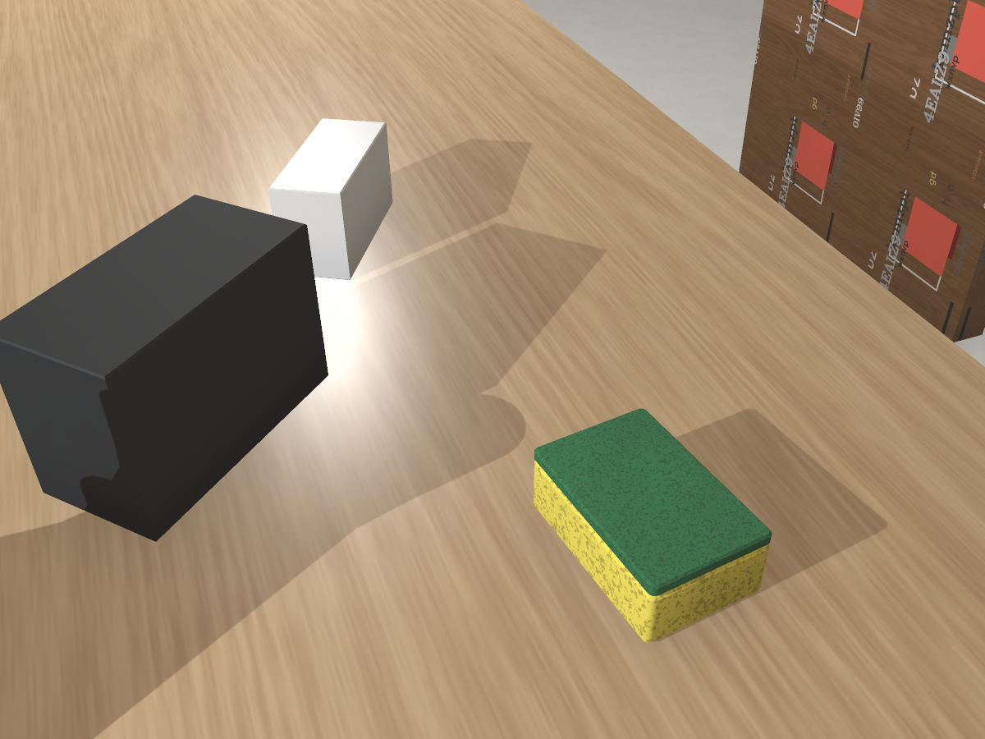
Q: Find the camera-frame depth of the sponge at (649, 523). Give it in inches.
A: 15.7
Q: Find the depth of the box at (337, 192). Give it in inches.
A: 22.4
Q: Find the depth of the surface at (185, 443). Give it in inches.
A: 17.3
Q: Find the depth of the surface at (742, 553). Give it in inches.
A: 15.4
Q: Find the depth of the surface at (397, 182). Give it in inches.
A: 27.6
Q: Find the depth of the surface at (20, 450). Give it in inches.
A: 19.3
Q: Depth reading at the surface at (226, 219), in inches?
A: 18.9
